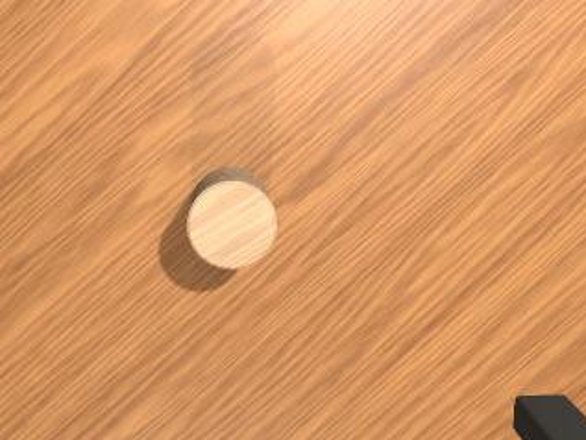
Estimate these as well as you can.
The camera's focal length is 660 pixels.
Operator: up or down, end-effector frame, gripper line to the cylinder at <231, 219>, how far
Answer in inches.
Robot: Up: 0.1 inches
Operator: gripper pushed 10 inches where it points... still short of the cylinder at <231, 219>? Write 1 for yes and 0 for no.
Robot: 0
